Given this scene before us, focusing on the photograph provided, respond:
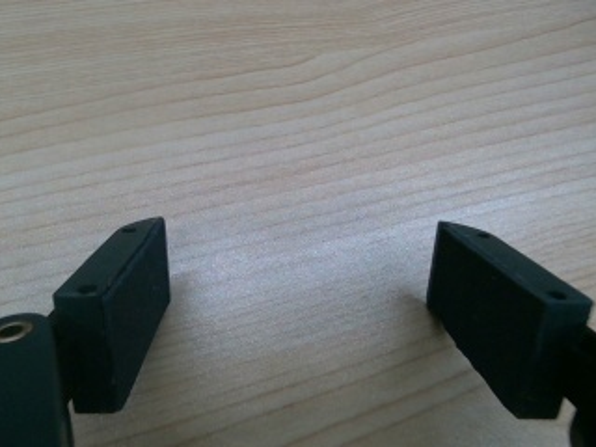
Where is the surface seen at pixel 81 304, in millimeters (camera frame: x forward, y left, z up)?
(62, 35, -13)

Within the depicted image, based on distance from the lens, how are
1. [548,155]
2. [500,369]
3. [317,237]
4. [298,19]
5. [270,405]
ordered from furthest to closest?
[298,19] → [548,155] → [317,237] → [270,405] → [500,369]

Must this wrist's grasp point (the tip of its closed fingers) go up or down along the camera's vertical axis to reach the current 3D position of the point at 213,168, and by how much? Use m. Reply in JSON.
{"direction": "up", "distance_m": 0.025}

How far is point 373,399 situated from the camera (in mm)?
101

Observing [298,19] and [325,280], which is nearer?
[325,280]

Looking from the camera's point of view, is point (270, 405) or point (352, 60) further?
point (352, 60)

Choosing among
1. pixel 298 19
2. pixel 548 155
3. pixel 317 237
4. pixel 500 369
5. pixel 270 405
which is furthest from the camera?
pixel 298 19

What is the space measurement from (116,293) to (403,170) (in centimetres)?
9.9

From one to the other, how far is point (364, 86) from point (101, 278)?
119mm

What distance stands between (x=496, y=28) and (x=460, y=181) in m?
0.084

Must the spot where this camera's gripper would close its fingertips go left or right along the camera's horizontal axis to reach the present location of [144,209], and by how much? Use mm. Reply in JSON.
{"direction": "left", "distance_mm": 46}

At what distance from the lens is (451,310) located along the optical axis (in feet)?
0.291

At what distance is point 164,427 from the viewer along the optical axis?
0.303ft

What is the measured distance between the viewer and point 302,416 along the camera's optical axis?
0.097m

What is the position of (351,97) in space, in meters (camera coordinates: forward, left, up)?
(0.149, -0.019, 0.046)

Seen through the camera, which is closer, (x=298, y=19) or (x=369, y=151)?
(x=369, y=151)

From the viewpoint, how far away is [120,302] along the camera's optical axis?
2.68 inches

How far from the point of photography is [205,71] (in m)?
0.149

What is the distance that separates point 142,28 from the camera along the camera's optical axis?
158 millimetres

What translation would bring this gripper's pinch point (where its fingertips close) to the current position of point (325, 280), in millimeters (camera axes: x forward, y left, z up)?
(1, -8, -8)

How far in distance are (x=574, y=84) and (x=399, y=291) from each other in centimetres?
11.4

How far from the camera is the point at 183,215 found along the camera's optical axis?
120 millimetres

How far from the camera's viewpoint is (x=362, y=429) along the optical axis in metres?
0.097

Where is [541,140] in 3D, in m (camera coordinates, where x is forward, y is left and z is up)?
(0.146, -0.083, 0.029)

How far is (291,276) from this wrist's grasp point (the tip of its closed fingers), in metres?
0.007
